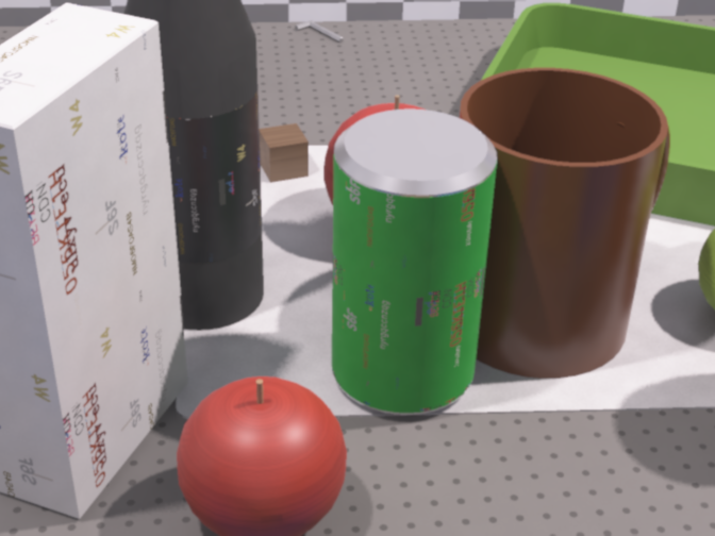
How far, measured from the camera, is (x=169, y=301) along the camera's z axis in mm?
495

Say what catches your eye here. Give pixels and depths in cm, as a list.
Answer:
- box (60, 247): 40.4 cm
- mug (564, 215): 48.8 cm
- can (409, 257): 46.4 cm
- cube (283, 152): 66.7 cm

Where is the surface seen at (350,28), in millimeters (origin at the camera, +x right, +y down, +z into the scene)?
(-5, -175, 854)

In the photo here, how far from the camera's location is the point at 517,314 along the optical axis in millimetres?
523

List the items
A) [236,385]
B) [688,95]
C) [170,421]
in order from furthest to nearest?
1. [688,95]
2. [170,421]
3. [236,385]

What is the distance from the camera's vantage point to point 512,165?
1.585ft

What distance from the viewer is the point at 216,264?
0.544 meters

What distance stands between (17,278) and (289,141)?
288mm

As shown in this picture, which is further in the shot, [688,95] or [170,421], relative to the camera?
[688,95]

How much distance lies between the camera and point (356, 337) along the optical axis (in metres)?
0.499

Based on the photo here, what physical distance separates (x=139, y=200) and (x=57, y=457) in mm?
103

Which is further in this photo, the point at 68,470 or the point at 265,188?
the point at 265,188

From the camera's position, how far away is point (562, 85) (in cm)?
54.9

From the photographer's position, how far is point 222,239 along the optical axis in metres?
0.538

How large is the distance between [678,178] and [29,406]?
375 millimetres

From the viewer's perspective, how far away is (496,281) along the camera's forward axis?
51.9cm

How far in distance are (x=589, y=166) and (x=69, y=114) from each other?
0.683ft

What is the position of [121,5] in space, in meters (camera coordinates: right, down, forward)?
(-0.212, -0.236, 1.059)
